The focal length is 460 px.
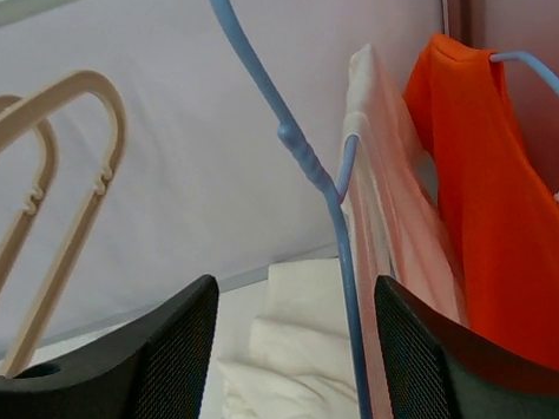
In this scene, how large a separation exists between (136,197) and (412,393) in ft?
1.54

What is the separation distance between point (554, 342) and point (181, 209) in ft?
1.38

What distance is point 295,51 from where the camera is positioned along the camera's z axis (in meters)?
0.41

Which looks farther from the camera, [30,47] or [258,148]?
[258,148]

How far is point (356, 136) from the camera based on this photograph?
0.667 ft

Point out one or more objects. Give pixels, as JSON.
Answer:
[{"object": "blue wire hanger", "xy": [327, 182]}]

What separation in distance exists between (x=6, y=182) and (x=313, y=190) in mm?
328

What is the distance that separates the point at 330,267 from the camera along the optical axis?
2.029ft

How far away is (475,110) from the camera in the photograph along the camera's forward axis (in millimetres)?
237

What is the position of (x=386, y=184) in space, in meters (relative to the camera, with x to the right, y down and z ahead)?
(0.054, -0.012, 0.231)

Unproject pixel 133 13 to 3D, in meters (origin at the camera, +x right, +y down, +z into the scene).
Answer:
(-0.111, -0.150, 0.363)

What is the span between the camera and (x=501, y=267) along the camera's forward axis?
0.25 metres

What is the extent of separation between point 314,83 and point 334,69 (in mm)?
23

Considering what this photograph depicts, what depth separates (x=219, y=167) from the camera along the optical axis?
1.664 ft

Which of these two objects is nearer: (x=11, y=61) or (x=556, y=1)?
(x=556, y=1)

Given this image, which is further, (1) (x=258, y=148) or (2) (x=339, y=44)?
(1) (x=258, y=148)

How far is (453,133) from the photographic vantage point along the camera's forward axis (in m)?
0.28

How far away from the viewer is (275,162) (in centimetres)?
51.4
